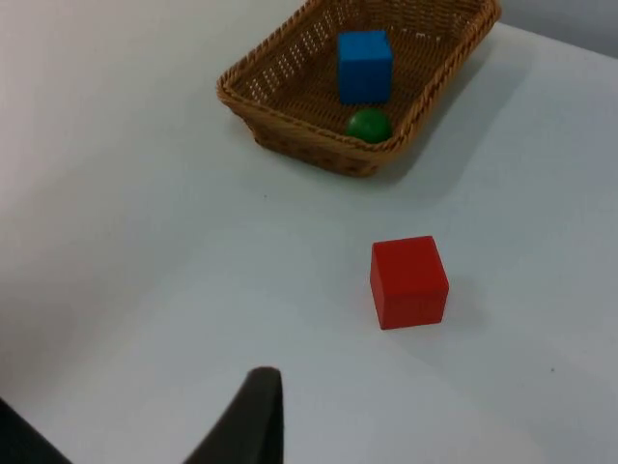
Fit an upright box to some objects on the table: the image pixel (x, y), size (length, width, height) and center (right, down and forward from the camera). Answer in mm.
- red cube: [409, 284], [51, 49, 51], [72, 42, 449] mm

